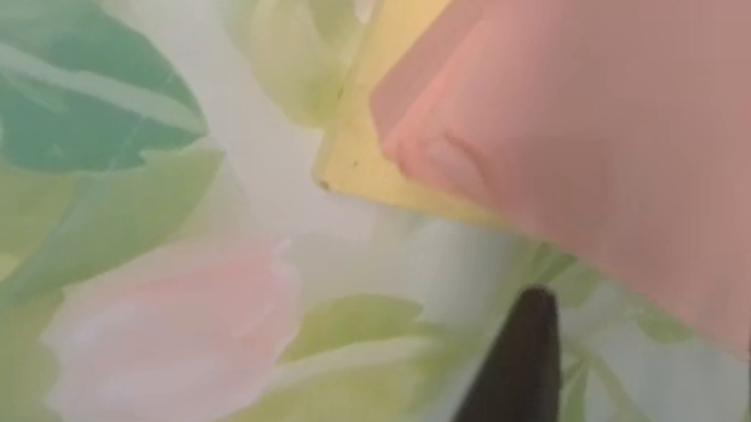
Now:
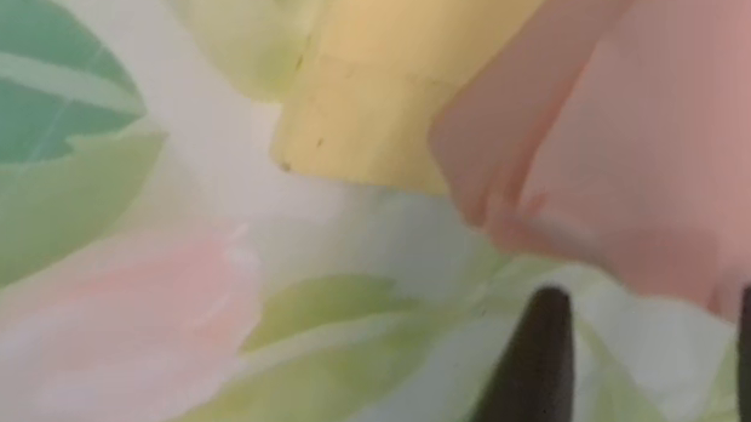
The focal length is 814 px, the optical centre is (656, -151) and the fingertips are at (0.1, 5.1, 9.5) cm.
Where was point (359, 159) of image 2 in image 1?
[390, 182]
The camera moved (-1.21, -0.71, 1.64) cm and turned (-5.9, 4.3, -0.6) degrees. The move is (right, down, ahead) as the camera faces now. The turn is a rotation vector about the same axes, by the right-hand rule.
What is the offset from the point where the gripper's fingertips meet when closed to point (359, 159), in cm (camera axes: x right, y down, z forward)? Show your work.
Same point in image 1: (390, 182)
Lens distortion: small
Corrected for the turn = (390, 182) rotated by (5.9, -4.3, 0.6) degrees = (328, 92)
Parallax in y = 92 - 159 = -67 px
Pixels from centre = 92 - (-151) = 243 px
Depth = (focal length × move down - pixels from centre × move ahead) / parallax = (814 × (-0.71) - 243 × 1.64) / (-67) = (-577.94 - 398.52) / (-67) = -976.46 / (-67) = 14.6 cm
Right of the camera ≈ -5.3 cm
Down from the camera ≈ 5.2 cm
Offset = (right, down, depth) - fingertips = (-5.3, 5.2, 14.6) - (0.1, 5.1, 9.5) = (-5.4, 0.1, 5.1) cm
Between the fingers? no
